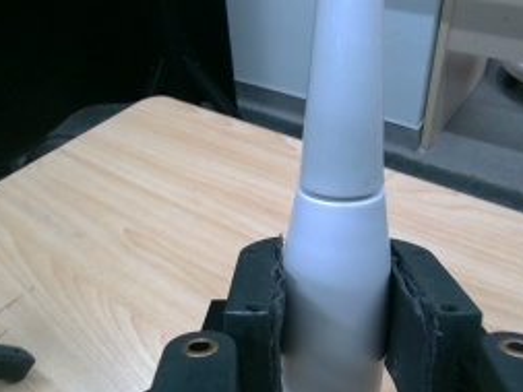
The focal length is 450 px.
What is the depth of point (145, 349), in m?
0.283
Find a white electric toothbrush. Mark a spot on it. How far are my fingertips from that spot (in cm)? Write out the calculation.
Where the fingertips would meet: pixel (328, 273), depth ≈ 11.2 cm
White electric toothbrush: pixel (335, 256), depth ≈ 8.4 cm
Forward = object depth - fingertip depth = 8.4 - 11.2 = -2.8 cm
Right of the fingertips ≈ -0.1 cm
Down from the fingertips ≈ -0.5 cm
Straight-line distance = √(forward² + right² + down²) = √((-2.8)² + (-0.1)² + (-0.5)²) = 2.8 cm
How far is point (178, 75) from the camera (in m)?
1.386
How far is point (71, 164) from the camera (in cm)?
43.6
